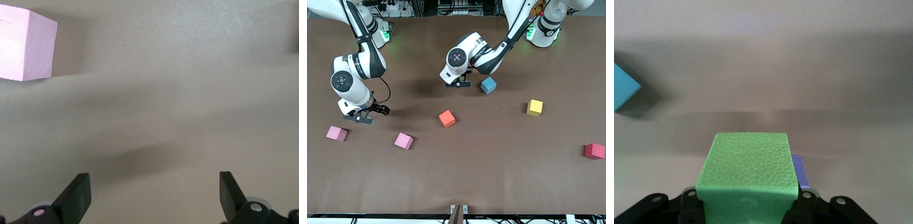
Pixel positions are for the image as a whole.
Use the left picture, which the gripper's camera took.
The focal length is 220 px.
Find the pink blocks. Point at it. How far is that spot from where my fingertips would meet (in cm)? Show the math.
Where the fingertips would meet: at (155, 175), depth ≈ 16.4 cm
Pink blocks: at (19, 42), depth ≈ 18.9 cm
Forward = object depth − fingertip depth = 18.9 − 16.4 = 2.5 cm
Right of the fingertips ≈ -12.0 cm
Down from the fingertips ≈ -10.5 cm
Straight-line distance = √(forward² + right² + down²) = √(2.5² + (-12.0)² + (-10.5)²) = 16.1 cm
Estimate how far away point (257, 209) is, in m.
0.102
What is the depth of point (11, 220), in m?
0.273
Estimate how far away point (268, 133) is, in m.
0.284
